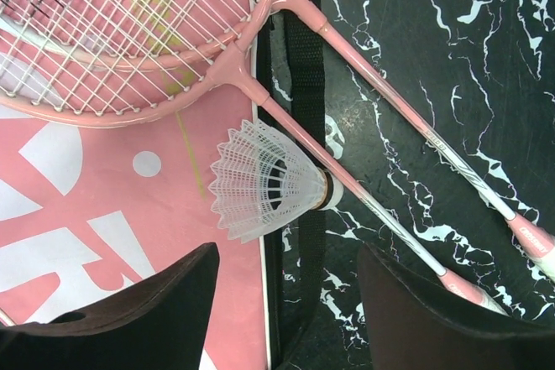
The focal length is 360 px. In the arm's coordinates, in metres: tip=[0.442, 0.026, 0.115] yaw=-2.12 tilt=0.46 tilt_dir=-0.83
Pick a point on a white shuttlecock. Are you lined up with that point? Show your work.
White shuttlecock: pixel (271, 185)
Going straight down, the gripper lands at: (271, 186)
Error right in the picture ≈ 0.000 m
Error up in the picture ≈ 0.000 m
Picture right, in the arm's axes = (cos(yaw), sin(yaw)) = (cos(-2.12), sin(-2.12)) = (-0.522, -0.853)
Picture up, in the arm's axes = (-sin(yaw), cos(yaw)) = (0.853, -0.522)
Move = error right * picture right + error up * picture up = 0.000 * (-0.522, -0.853) + 0.000 * (0.853, -0.522) = (0.000, 0.000) m
Goal = tip + move = (0.442, 0.026) + (0.000, 0.000) = (0.442, 0.026) m
Distance to move = sqrt(0.000^2 + 0.000^2) = 0.000 m
Lined up (within 0.02 m)? 0.000 < 0.02, so yes
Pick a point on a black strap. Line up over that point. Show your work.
Black strap: pixel (304, 42)
Going straight down, the gripper lands at: (271, 186)
Error right in the picture ≈ 0.020 m
Error up in the picture ≈ 0.079 m
Picture right, in the arm's axes = (cos(yaw), sin(yaw)) = (cos(-2.12), sin(-2.12)) = (-0.522, -0.853)
Picture up, in the arm's axes = (-sin(yaw), cos(yaw)) = (0.853, -0.522)
Move = error right * picture right + error up * picture up = 0.020 * (-0.522, -0.853) + 0.079 * (0.853, -0.522) = (0.057, -0.058) m
Goal = tip + move = (0.442, 0.026) + (0.057, -0.058) = (0.499, -0.032) m
Distance to move = sqrt(0.057^2 + (-0.058)^2) = 0.081 m
Lined up before moving (within 0.02 m)? 0.081 >= 0.02, so no
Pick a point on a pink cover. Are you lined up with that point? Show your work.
Pink cover: pixel (71, 205)
Going straight down, the gripper lands at: (271, 186)
Error right in the picture ≈ -0.119 m
Error up in the picture ≈ -0.010 m
Picture right, in the arm's axes = (cos(yaw), sin(yaw)) = (cos(-2.12), sin(-2.12)) = (-0.522, -0.853)
Picture up, in the arm's axes = (-sin(yaw), cos(yaw)) = (0.853, -0.522)
Move = error right * picture right + error up * picture up = -0.119 * (-0.522, -0.853) + (-0.010) * (0.853, -0.522) = (0.054, 0.107) m
Goal = tip + move = (0.442, 0.026) + (0.054, 0.107) = (0.496, 0.133) m
Distance to move = sqrt(0.054^2 + 0.107^2) = 0.120 m
Lined up (within 0.02 m)? 0.120 >= 0.02, so no
